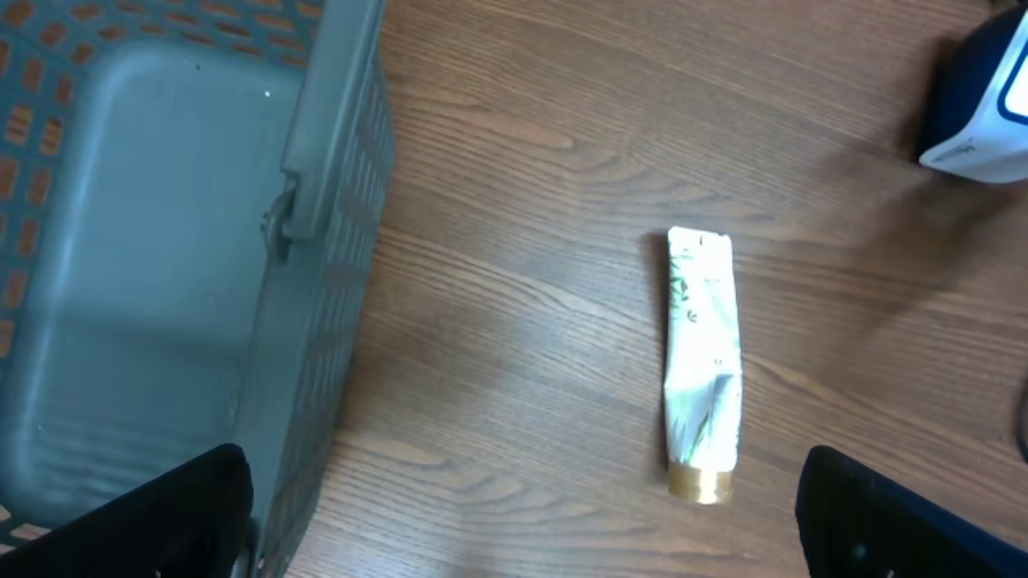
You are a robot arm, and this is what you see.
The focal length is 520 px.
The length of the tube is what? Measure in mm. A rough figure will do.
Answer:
211 millimeters
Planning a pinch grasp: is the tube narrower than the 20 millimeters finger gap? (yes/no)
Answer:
no
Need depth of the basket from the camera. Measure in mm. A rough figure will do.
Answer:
400 millimeters
